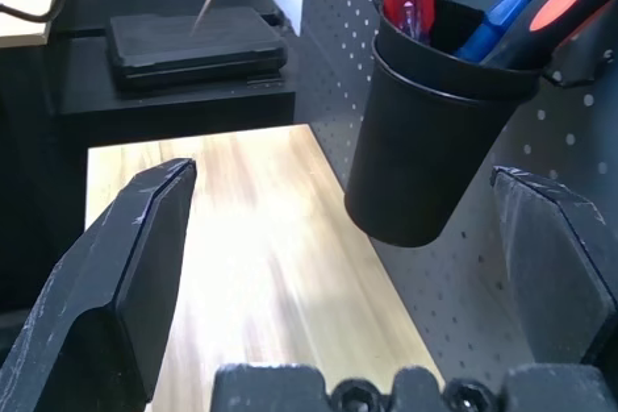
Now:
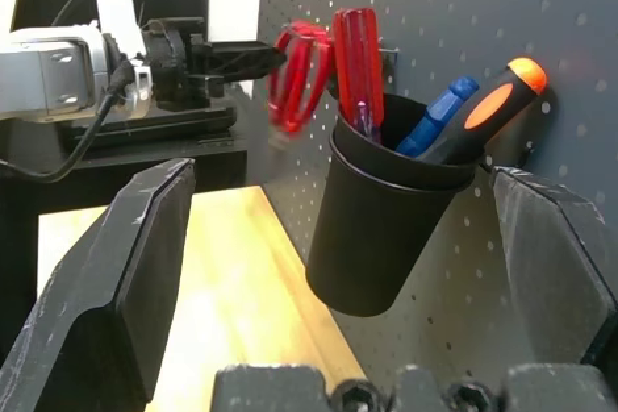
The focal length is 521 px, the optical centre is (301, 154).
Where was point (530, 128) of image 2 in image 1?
[610, 32]
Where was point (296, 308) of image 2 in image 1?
[340, 247]
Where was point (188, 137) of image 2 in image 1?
[238, 78]
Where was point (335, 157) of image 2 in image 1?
[377, 65]
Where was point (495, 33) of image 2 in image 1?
out of view
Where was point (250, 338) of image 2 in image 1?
[292, 274]
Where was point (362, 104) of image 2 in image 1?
[409, 5]
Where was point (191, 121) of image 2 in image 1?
[239, 62]
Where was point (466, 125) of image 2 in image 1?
[531, 27]
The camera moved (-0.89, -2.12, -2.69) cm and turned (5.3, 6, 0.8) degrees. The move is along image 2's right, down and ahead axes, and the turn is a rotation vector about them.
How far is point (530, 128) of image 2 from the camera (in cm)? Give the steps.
In image 1: (610, 32)
Lens distortion: small
With the camera's turn undone = (610, 32) rotated by (-5.3, -6, -0.8) degrees = (535, 83)
Disparity in y = 83 − 128 = -45 px
Pixels from centre = 83 − 154 = -71 px
Depth = (focal length × move down − pixels from centre × move ahead) / disparity = (521 × (-2.12) − (-71) × (-2.69)) / (-45) = (-1104.52 − 190.99) / (-45) = -1295.51 / (-45) = 28.8 cm
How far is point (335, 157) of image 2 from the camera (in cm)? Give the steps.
In image 1: (377, 65)
Lens distortion: small
With the camera's turn undone = (377, 65) rotated by (-5.3, -6, -0.8) degrees = (320, 114)
Disparity in y = 114 − 157 = -43 px
Pixels from centre = 114 − 154 = -40 px
Depth = (focal length × move down − pixels from centre × move ahead) / disparity = (521 × (-2.12) − (-40) × (-2.69)) / (-43) = (-1104.52 − 107.6) / (-43) = -1212.12 / (-43) = 28.2 cm
